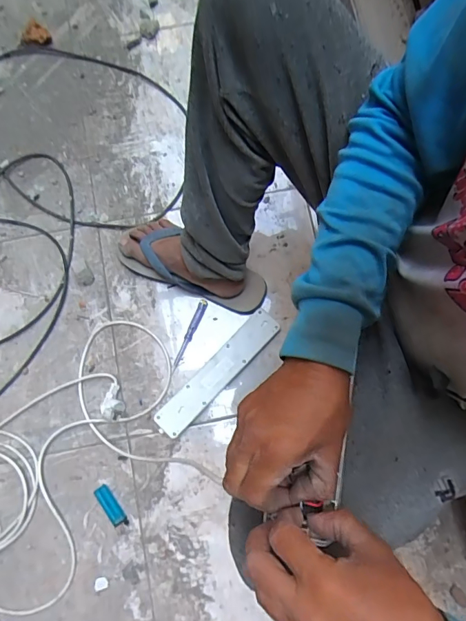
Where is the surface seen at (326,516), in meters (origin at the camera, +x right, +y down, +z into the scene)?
(0.069, 0.153, 0.313)

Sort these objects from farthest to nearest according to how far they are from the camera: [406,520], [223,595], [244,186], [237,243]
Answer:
[223,595], [237,243], [244,186], [406,520]

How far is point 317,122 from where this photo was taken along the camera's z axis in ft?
1.349

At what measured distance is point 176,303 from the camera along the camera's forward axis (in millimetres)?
772

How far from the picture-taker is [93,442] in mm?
728

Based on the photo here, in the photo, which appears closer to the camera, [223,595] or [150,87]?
[223,595]

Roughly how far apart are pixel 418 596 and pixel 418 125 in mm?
324

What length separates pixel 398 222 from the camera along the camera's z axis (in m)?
0.357

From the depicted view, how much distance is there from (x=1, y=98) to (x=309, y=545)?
0.982 meters

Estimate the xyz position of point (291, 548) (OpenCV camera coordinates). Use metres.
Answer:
(0.038, 0.155, 0.275)

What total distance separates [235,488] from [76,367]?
52.1 centimetres

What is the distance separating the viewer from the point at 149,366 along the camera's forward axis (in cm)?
75.2

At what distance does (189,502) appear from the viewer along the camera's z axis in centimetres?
71.0

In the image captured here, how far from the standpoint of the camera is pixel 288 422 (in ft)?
1.002

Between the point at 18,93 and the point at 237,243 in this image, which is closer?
the point at 237,243

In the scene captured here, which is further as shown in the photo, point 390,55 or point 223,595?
point 390,55

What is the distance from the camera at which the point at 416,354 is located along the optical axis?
1.406 feet

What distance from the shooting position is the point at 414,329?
1.353ft

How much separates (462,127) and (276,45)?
0.173m

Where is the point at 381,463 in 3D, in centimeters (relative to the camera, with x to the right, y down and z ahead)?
(13.8, 14.2, 39.2)

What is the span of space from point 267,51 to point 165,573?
0.744m

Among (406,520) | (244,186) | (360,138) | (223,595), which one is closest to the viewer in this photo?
(360,138)

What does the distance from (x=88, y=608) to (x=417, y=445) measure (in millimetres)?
607
